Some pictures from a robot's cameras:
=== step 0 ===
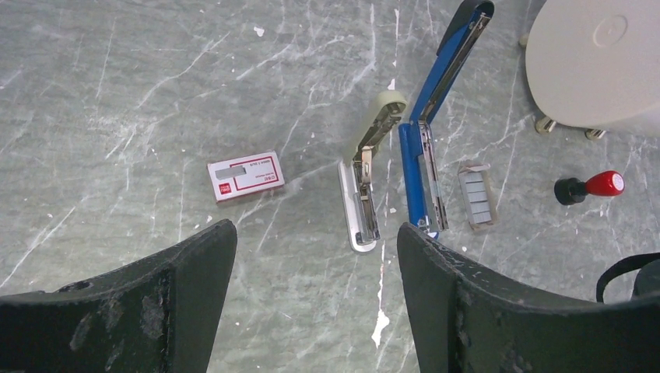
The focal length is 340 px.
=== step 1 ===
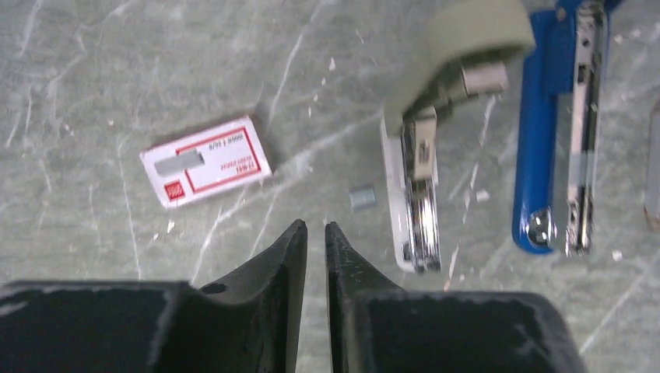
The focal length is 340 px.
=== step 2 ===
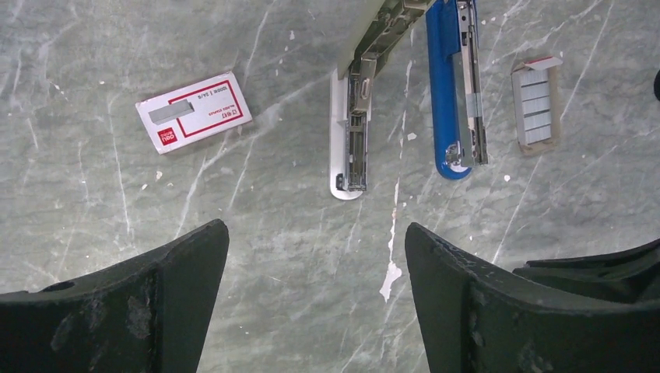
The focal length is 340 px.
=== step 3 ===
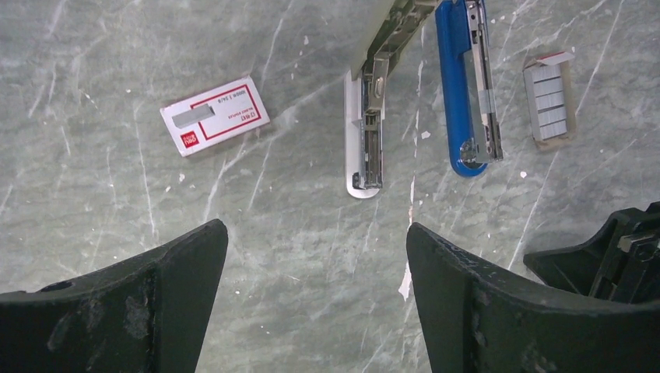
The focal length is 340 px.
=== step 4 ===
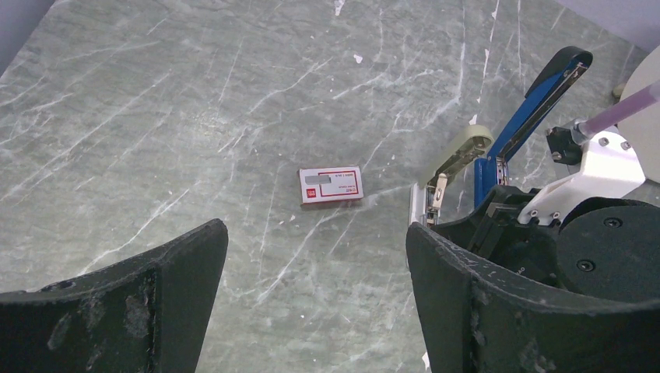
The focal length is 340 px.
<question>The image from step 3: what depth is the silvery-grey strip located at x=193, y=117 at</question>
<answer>Around 0.238m</answer>
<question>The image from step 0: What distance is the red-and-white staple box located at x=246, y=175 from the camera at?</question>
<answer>Around 0.329m</answer>
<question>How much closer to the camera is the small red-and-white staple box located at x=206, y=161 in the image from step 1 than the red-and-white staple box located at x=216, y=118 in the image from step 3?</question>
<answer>0.048m</answer>
